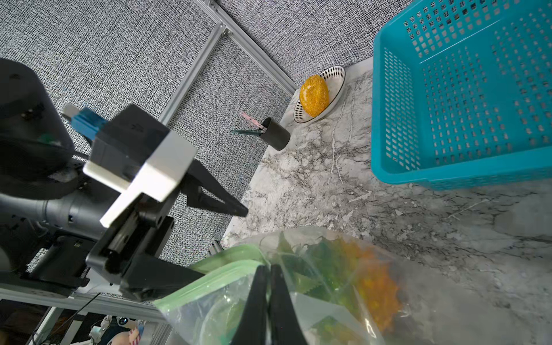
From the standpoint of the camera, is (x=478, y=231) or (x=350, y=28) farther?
(x=350, y=28)

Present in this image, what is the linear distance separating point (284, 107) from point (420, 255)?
0.80 meters

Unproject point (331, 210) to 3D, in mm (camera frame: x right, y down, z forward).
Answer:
(138, 89, 427)

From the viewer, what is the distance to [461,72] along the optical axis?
0.34 m

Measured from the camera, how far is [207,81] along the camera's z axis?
77.2 centimetres

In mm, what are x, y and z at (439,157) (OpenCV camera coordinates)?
(269, -14, 303)

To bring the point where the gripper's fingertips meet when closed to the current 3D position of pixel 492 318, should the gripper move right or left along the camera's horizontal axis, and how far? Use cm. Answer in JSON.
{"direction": "right", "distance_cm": 23.2}

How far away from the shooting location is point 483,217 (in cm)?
23.9

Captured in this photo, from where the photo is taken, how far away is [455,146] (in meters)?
0.29

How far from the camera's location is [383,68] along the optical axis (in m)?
0.35

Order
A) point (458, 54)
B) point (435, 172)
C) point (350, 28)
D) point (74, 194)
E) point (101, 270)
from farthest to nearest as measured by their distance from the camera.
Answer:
point (350, 28), point (458, 54), point (435, 172), point (74, 194), point (101, 270)

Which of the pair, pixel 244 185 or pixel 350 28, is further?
pixel 244 185

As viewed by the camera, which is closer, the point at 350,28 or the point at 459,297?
the point at 459,297

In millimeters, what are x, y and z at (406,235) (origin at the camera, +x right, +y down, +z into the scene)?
(210, 96, 294)

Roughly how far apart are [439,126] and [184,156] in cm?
40.3

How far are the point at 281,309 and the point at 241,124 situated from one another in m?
0.83

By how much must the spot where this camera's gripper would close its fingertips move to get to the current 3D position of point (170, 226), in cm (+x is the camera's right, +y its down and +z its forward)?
(-9.5, 0.2, 9.0)

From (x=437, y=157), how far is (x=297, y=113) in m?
0.47

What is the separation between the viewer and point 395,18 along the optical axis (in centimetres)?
36.7

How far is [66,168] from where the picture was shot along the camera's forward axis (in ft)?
0.49

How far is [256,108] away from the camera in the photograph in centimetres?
88.0

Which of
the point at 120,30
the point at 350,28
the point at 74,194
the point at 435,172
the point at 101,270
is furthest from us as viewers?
the point at 120,30

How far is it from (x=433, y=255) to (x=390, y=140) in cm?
15.7

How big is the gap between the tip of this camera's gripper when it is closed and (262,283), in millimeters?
18

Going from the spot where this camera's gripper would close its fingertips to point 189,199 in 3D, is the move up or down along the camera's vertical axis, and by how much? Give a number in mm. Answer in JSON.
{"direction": "up", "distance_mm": 20}

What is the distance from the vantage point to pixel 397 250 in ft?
0.96

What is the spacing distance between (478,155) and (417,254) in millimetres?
156
